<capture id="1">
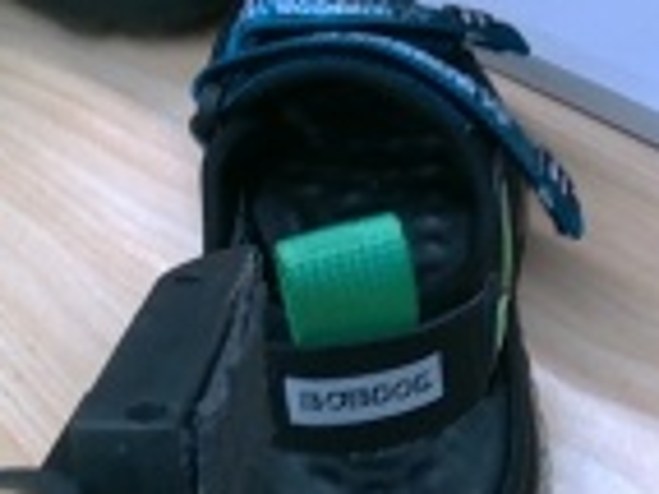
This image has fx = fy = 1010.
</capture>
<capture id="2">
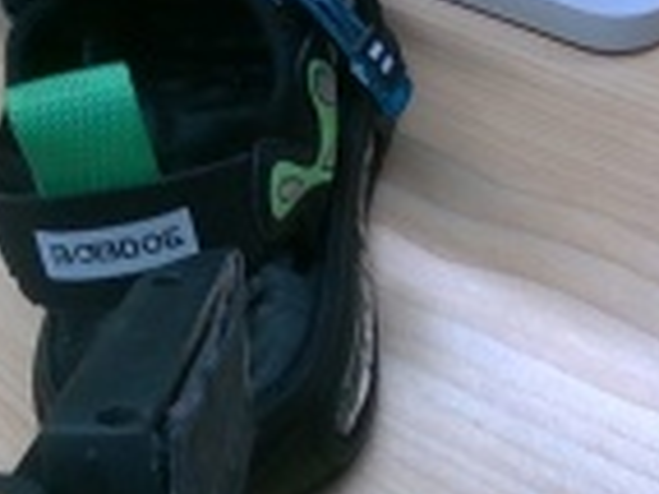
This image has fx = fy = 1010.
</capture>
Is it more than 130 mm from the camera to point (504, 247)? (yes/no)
Yes

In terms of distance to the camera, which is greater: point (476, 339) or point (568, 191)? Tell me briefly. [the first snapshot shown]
Point (568, 191), I'd say.

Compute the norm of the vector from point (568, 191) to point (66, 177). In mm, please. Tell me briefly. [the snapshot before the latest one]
roughly 159 mm

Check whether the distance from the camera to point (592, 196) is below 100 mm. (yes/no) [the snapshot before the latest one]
No

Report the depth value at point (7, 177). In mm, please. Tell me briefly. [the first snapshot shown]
Its depth is about 308 mm.

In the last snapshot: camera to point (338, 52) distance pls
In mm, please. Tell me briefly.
219 mm, roughly.

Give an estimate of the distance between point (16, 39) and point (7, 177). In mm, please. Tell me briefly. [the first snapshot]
Best guess: 66 mm.

